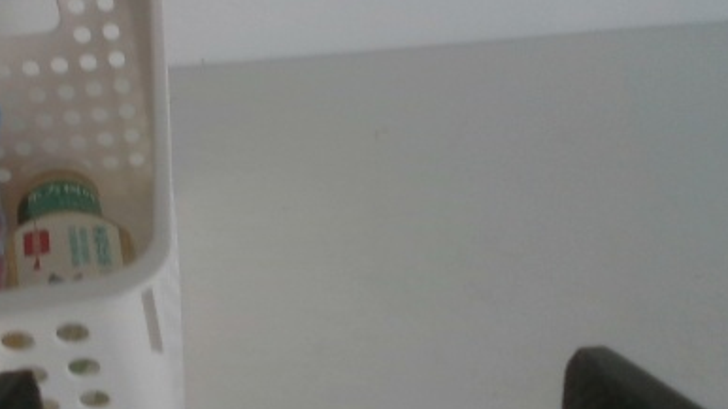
**Question:** What's the range from the camera to the spot at (691, 176)?
**Answer:** Roughly 496 mm.

**Question:** The dustbin at (87, 336) is how far from the camera?
**Answer:** Roughly 233 mm.

**Question:** Depth to the tea bottle at (63, 232), please.
**Answer:** Roughly 371 mm.

**Question:** Estimate the distance from the camera to the spot at (323, 121).
**Answer:** Roughly 558 mm.

**Question:** How do the spot at (581, 59) and the spot at (432, 149) compare, which is closer to the camera?
**Answer:** The spot at (432, 149).

**Question:** Camera distance of the spot at (655, 159)?
**Answer:** Roughly 511 mm.

